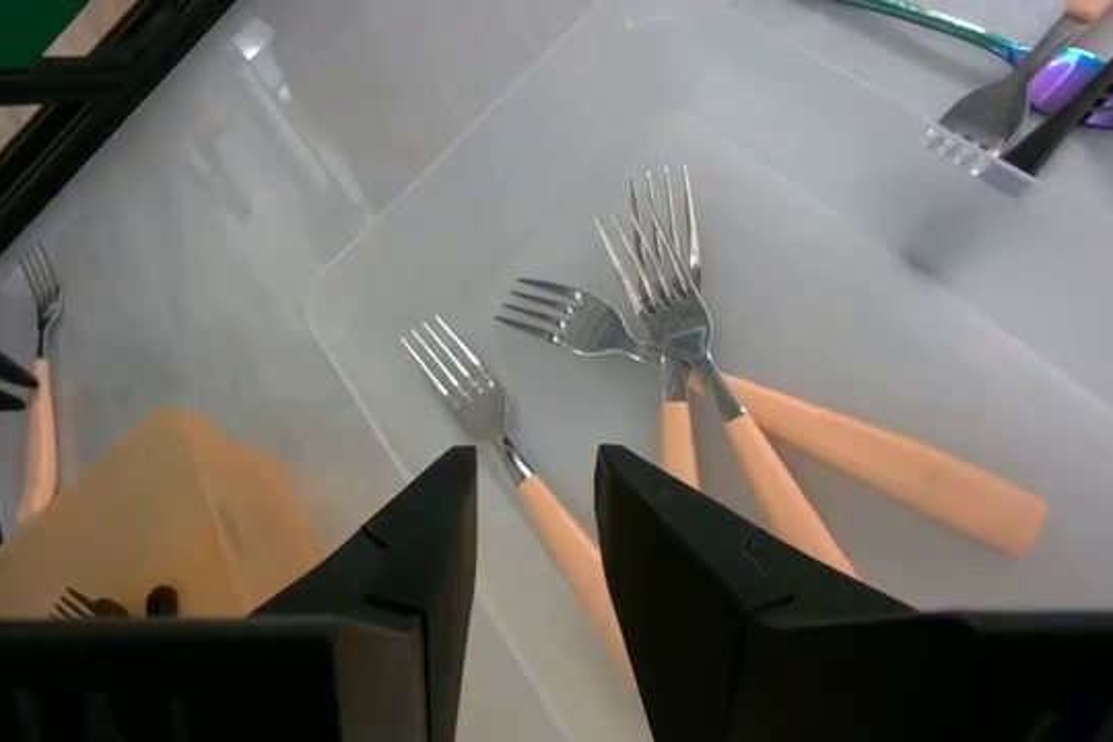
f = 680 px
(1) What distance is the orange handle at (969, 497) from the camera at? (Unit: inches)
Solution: 7.8 in.
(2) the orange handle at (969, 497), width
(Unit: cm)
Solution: 1.7 cm.
